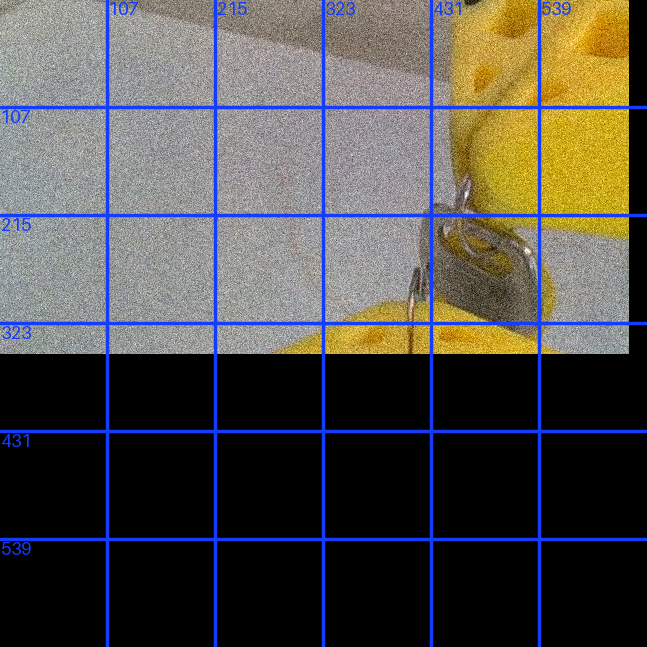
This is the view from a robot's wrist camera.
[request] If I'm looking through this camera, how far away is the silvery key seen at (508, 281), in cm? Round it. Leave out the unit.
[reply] 10
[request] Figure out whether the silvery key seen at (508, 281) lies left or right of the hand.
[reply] right
